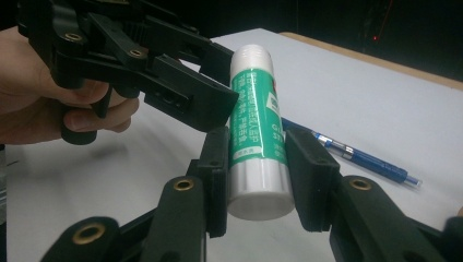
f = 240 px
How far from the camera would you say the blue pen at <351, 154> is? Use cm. 21.4 cm
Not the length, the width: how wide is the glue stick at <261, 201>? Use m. 0.019 m
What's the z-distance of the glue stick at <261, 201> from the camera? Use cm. 7.2 cm
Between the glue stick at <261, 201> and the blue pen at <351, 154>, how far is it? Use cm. 17.3 cm
